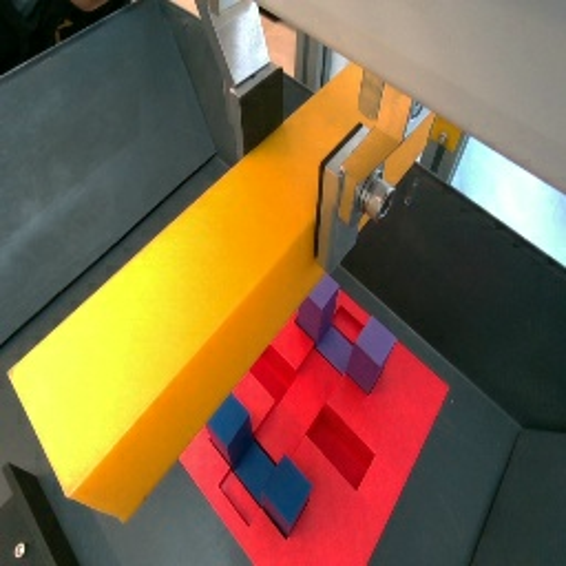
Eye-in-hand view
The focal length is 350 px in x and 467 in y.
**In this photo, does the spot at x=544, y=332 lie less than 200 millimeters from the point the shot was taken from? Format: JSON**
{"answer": false}

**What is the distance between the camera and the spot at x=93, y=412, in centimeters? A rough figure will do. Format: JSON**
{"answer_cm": 10}

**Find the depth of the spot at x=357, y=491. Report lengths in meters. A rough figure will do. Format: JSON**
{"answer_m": 0.33}

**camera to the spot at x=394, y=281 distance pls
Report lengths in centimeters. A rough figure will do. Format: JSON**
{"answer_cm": 45}

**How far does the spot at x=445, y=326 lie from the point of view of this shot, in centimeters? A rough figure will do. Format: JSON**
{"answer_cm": 42}

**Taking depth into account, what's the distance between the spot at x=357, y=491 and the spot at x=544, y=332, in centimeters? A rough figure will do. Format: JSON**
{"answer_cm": 22}

